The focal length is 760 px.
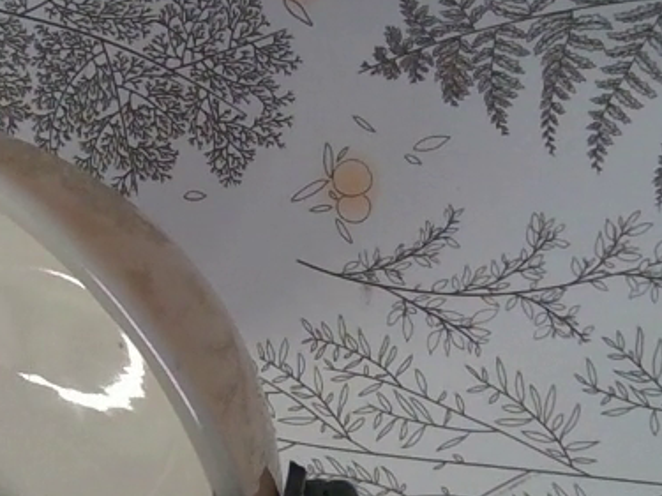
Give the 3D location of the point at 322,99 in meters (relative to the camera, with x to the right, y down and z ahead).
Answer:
(-0.003, -0.038, 0.198)

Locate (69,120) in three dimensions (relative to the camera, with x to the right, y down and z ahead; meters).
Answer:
(-0.069, -0.033, 0.193)

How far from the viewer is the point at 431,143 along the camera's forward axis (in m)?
0.200

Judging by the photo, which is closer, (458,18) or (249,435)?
(249,435)

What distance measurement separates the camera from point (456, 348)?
0.666ft

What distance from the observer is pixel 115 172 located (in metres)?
0.194

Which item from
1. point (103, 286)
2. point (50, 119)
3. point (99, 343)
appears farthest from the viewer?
point (50, 119)

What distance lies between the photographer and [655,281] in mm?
206

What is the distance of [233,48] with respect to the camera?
0.641 feet

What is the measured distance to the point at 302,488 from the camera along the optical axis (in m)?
0.087

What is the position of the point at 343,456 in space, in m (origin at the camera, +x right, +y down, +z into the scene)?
(0.003, 0.055, 0.202)

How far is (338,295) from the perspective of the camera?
0.656 ft

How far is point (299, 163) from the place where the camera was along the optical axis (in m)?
0.198

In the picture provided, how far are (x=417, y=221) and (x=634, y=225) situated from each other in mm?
55

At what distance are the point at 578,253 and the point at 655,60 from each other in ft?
0.170

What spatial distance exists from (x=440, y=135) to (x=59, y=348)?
4.39 inches

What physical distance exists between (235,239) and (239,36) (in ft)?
0.171

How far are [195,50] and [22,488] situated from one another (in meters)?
0.115

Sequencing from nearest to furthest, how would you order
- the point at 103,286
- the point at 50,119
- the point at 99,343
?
1. the point at 103,286
2. the point at 99,343
3. the point at 50,119

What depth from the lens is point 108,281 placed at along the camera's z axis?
7.1 centimetres

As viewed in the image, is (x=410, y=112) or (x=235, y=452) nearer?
(x=235, y=452)

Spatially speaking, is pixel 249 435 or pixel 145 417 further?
pixel 145 417
